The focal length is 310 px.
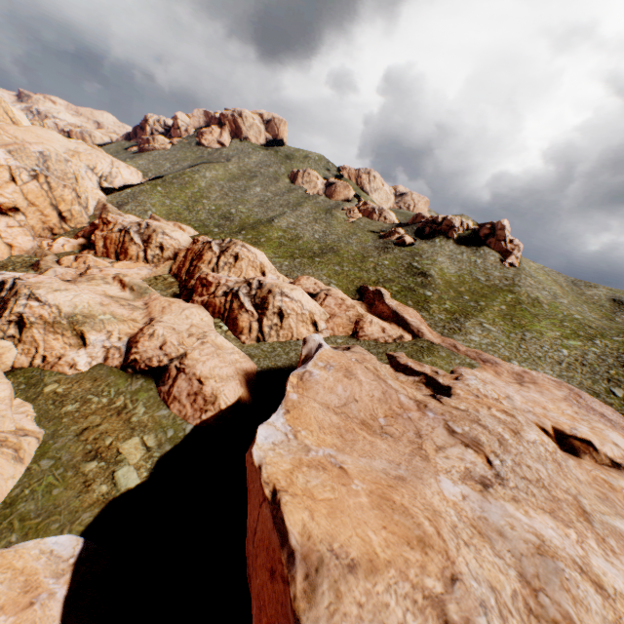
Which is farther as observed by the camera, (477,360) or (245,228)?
(245,228)

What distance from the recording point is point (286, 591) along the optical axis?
961 cm

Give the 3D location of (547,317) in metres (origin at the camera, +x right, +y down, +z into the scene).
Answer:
(38.47, 0.88, 50.97)

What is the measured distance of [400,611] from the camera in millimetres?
9734

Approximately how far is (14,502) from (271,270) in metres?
40.2

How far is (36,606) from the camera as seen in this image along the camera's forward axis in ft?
44.6

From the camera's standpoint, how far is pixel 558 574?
12961mm

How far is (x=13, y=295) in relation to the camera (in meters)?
31.3

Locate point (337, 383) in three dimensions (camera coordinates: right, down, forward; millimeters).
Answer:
(1984, 5502, 23953)

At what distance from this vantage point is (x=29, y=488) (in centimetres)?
2039

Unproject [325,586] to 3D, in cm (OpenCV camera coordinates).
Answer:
(40, 832, 945)

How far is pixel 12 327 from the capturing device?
99.2 feet

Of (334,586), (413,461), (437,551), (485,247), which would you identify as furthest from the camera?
(485,247)

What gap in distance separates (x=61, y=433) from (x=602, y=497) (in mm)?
38219

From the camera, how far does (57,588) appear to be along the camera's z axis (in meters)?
14.8

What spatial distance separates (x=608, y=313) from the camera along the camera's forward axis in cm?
6044

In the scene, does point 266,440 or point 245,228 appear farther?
point 245,228

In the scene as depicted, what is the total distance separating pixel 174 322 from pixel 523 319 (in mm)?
50704

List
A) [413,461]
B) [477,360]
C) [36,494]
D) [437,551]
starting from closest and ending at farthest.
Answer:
[437,551] < [413,461] < [36,494] < [477,360]

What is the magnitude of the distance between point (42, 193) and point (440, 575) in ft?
255

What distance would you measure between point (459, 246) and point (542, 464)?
61744mm

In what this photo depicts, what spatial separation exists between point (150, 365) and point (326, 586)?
86.8 feet

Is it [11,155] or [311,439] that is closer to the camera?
[311,439]
